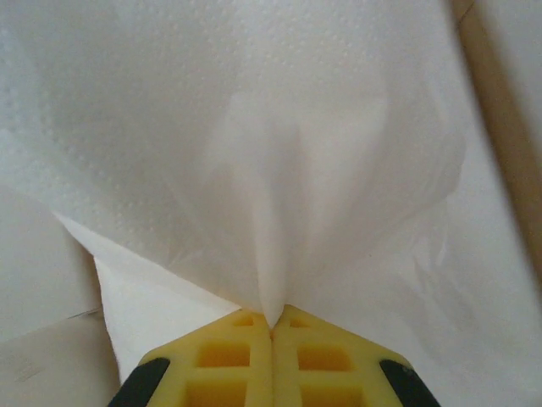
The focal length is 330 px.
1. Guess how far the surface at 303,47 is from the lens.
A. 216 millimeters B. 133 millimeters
B
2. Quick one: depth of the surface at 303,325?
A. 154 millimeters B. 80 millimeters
B
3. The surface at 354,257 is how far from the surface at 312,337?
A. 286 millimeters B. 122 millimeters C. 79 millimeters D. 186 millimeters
C
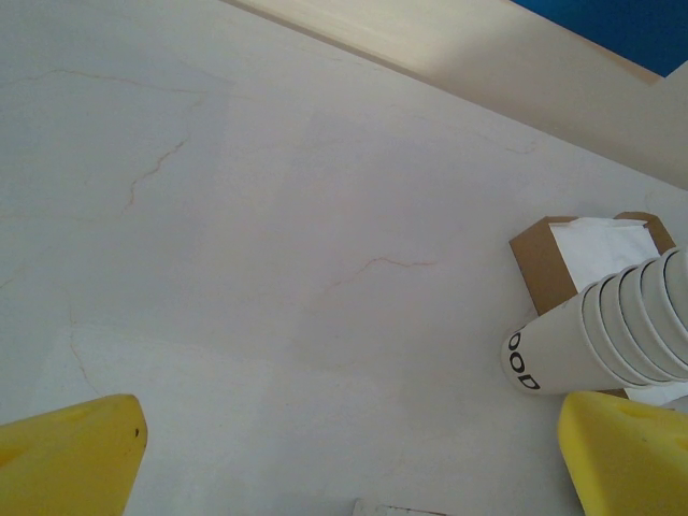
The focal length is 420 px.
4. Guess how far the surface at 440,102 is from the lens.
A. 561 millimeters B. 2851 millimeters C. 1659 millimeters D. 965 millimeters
A
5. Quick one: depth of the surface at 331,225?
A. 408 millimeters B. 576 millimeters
A
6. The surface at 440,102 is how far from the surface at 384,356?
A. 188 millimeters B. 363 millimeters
B
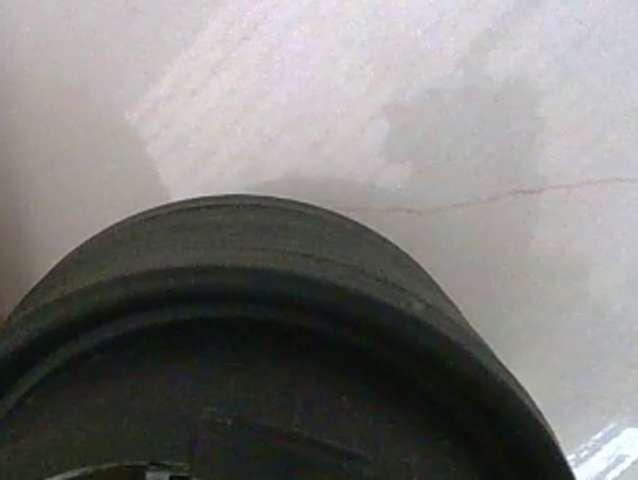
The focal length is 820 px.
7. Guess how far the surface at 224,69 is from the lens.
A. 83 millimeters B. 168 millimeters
B
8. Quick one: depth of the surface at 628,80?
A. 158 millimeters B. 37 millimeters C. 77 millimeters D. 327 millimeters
A
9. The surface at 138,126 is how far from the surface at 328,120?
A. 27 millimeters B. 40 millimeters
B
